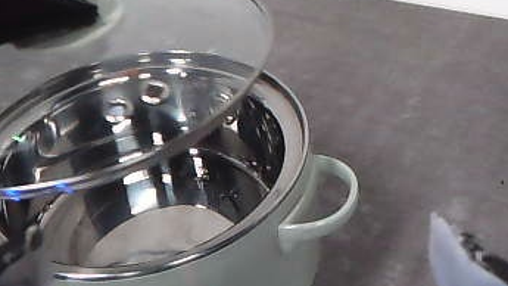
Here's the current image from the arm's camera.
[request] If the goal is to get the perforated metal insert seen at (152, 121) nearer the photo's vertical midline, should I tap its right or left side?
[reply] left
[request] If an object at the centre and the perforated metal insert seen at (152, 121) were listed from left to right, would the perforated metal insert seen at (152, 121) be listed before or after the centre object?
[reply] before
